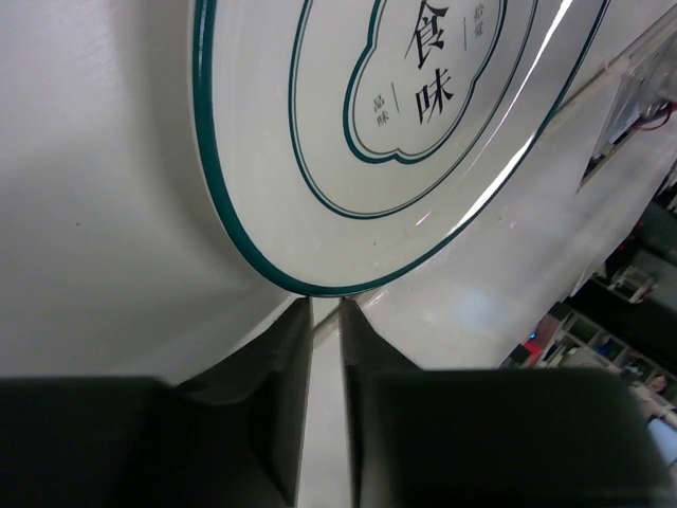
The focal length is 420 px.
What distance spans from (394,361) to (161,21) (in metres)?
0.083

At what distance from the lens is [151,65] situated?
8.4 cm

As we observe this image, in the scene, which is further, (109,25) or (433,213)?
(433,213)

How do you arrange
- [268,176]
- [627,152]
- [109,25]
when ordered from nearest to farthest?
[109,25] < [268,176] < [627,152]

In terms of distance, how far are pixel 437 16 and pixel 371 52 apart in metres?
0.029

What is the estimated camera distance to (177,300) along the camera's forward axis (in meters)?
0.126

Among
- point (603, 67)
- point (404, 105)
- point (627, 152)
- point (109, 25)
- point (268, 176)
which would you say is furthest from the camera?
point (627, 152)

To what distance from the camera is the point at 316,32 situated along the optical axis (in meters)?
0.101

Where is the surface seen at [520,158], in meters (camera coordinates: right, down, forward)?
(0.099, -0.053, 0.228)

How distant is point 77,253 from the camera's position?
3.80 inches

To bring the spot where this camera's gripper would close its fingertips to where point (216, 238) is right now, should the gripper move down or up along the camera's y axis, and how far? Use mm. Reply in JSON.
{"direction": "up", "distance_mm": 23}

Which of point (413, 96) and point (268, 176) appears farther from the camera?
point (413, 96)

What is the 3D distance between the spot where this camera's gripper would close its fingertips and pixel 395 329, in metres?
0.115

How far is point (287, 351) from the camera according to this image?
3.66 inches

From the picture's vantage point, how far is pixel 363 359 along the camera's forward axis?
8.7 cm

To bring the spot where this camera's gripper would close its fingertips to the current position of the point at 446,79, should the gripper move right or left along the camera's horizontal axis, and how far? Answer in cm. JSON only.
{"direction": "right", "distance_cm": 4.4}

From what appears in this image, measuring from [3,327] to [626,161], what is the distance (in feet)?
1.715

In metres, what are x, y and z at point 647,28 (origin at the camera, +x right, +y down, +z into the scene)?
(0.201, -0.149, 0.271)

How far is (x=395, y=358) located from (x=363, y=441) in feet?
0.127

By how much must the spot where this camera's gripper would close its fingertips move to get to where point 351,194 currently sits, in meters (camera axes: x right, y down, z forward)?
(0.010, -0.040, -0.004)

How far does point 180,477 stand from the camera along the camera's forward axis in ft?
0.130

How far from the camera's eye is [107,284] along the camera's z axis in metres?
0.106

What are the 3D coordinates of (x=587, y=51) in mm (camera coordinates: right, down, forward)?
(128, -106, 215)

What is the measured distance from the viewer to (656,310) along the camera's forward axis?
398.4cm

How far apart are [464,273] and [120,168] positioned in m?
0.235

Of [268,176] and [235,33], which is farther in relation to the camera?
[268,176]

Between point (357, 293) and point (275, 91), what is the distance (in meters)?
0.103
